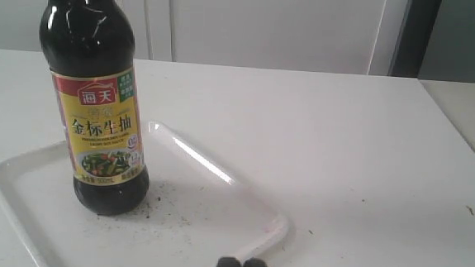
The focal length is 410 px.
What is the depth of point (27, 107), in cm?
56.0
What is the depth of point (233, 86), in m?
0.66
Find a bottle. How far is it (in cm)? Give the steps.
Pixel: (86, 35)
Edges: (60, 112), (135, 95)
Size in the image = √((135 - 60)² + (112 - 95)²) = 77 px
Physical size ≈ 5.8 cm
Depth = focal length × physical size / size in the image = 410 × 5.8 / 77 = 30.9 cm
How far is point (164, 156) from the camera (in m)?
0.47
